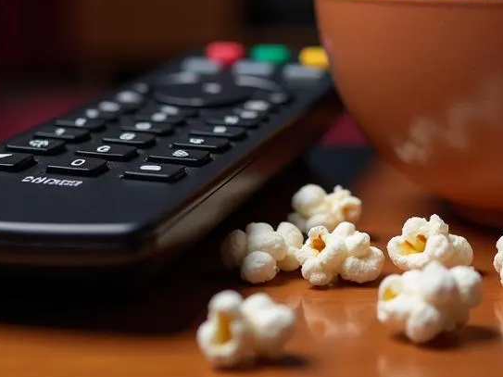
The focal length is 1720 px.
Depth to the white popcorn piece at pixel [428, 300], please.
A) 8.7 inches
B) 18.2 inches
Answer: B
Is it the case that the point at [383, 105] lies farther from the camera than the point at [55, 208]?
A) Yes
B) No
Answer: A
What distance separates the point at [60, 213] from the camera?
A) 9.7 inches
B) 2.6 inches
C) 18.9 inches
D) 5.0 inches
Answer: C
Between the point at [60, 213] and the white popcorn piece at pixel [428, 300], how far is it?
A) 1.9 inches
B) 0.9 inches
C) 4.2 inches
D) 0.4 inches
Answer: C
Where along the depth axis is the point at [490, 149], counting from the camera?
A) 21.3 inches
B) 10.7 inches
Answer: A
Judging from the image, how far is the point at [383, 105] from the point at [490, 149]?
A) 2.7 inches
B) 1.6 inches
C) 0.9 inches
D) 0.5 inches
Answer: B
